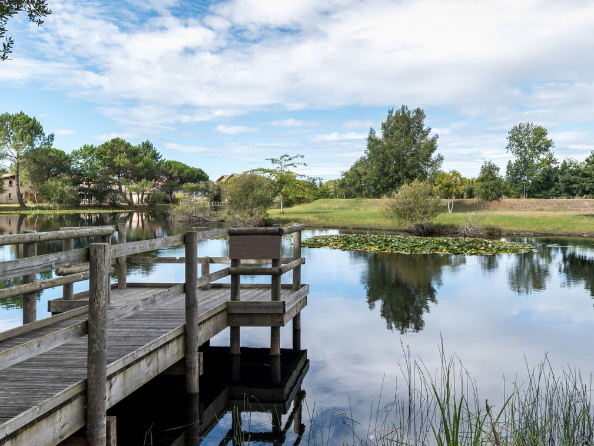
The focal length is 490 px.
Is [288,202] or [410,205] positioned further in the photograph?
[288,202]

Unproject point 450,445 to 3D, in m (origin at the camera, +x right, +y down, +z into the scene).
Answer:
(1.22, 1.77, 3.73)

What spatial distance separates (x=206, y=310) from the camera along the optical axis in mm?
7204

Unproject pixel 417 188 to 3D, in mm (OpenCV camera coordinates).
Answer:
(8122, -2342, 32054)

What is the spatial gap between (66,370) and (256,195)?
34.1 metres

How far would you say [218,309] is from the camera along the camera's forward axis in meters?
7.47

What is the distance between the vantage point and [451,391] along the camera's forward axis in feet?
22.6

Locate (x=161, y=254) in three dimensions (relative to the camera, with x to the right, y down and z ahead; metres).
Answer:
(-6.63, 1.59, 25.43)

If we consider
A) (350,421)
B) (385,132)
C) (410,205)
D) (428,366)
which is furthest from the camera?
(385,132)

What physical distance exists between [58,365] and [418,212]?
28.9 m

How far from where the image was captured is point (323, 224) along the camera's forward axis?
41.1 meters

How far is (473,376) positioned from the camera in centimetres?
735

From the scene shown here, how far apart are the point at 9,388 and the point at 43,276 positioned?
596 inches

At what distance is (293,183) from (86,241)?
2902 cm

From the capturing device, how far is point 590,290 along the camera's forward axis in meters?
14.0

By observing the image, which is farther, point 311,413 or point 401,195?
point 401,195

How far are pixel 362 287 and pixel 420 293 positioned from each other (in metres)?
1.98

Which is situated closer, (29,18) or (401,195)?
(29,18)

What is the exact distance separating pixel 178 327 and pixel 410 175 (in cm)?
5021

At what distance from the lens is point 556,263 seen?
65.1 ft

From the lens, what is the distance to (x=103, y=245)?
4.52 metres

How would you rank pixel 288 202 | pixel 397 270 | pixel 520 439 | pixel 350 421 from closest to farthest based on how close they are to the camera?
pixel 520 439, pixel 350 421, pixel 397 270, pixel 288 202

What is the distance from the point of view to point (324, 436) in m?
5.67
